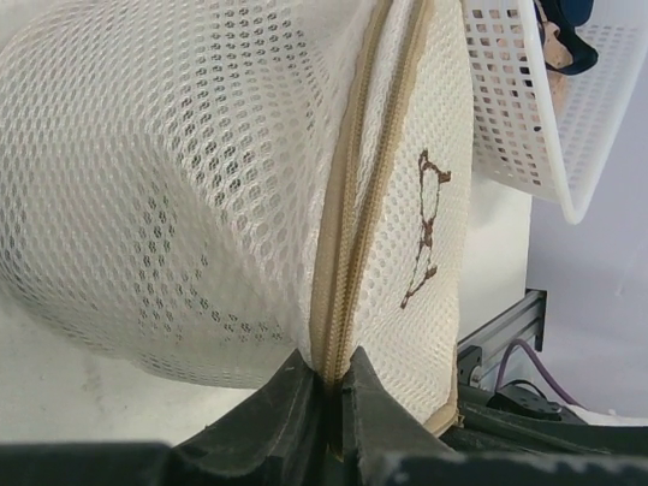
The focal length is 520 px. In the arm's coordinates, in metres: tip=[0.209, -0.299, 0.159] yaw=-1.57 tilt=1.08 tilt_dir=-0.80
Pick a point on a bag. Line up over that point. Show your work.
Bag: at (218, 173)
Spot straight below the gripper: (82, 287)
Gap right in the picture ≈ -0.016 m (as if seen from straight overhead; perspective puts the point's pixel right of the landing spot)
Gap up in the picture ≈ 0.051 m
Picture right, in the arm's axes = (cos(yaw), sin(yaw)) = (cos(-1.57), sin(-1.57)) = (0.001, -1.000)
Picture up, in the arm's axes = (-sin(yaw), cos(yaw)) = (1.000, 0.001)
Move = gap right × picture right + gap up × picture up = -0.016 × (0.001, -1.000) + 0.051 × (1.000, 0.001) = (0.051, 0.016) m
Target = tip + move = (0.209, -0.299) + (0.051, 0.016) = (0.260, -0.283) m
Length of the move = √(0.051² + 0.016²) = 0.053 m
Lined up already (within 0.02 m)? 0.053 ≥ 0.02, so no
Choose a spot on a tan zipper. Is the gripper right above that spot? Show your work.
Tan zipper: at (345, 229)
Spot straight below the gripper: (82, 287)
Gap right in the picture ≈ -0.011 m (as if seen from straight overhead; perspective puts the point's pixel right of the landing spot)
Gap up in the picture ≈ 0.037 m
Picture right, in the arm's axes = (cos(yaw), sin(yaw)) = (cos(-1.57), sin(-1.57)) = (0.001, -1.000)
Picture up, in the arm's axes = (-sin(yaw), cos(yaw)) = (1.000, 0.001)
Move = gap right × picture right + gap up × picture up = -0.011 × (0.001, -1.000) + 0.037 × (1.000, 0.001) = (0.037, 0.011) m
Target = tip + move = (0.209, -0.299) + (0.037, 0.011) = (0.246, -0.288) m
Length of the move = √(0.037² + 0.011²) = 0.039 m
Lined up (within 0.02 m)? 0.039 ≥ 0.02, so no
